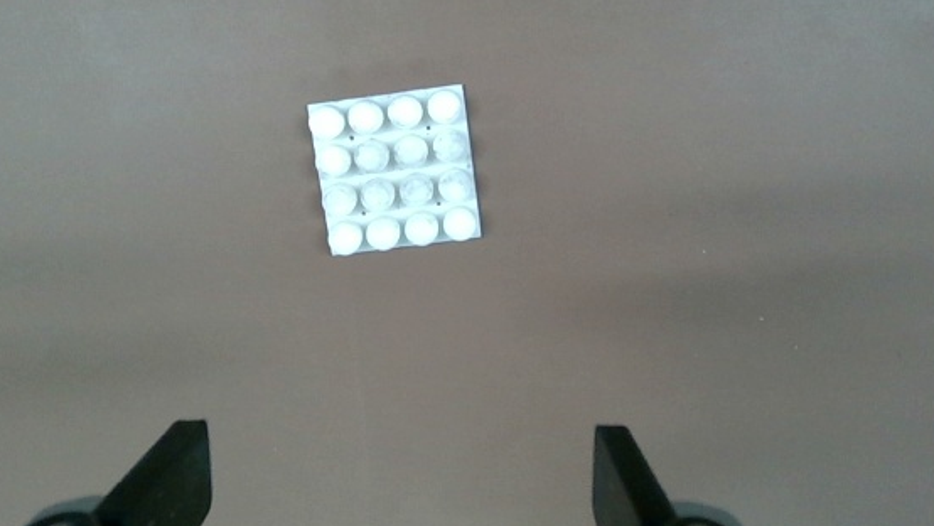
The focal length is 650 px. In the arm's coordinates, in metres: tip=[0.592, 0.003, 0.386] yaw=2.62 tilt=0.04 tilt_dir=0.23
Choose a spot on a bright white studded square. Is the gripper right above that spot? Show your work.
Bright white studded square: pixel (391, 152)
Spot straight below the gripper: (447, 207)
Gap right in the picture ≈ -0.044 m
Gap up in the picture ≈ 0.046 m
Picture right, in the arm's axes = (cos(yaw), sin(yaw)) = (cos(2.62), sin(2.62)) = (-0.867, 0.498)
Picture up, in the arm's axes = (-sin(yaw), cos(yaw)) = (-0.498, -0.867)
Move = gap right · picture right + gap up · picture up = -0.044 · (-0.867, 0.498) + 0.046 · (-0.498, -0.867) = (0.015, -0.062) m
Target = tip + move = (0.592, 0.003) + (0.015, -0.062) = (0.607, -0.059) m
Distance to move = √(0.015² + (-0.062)²) = 0.064 m
Lined up (within 0.02 m)? 0.064 ≥ 0.02, so no
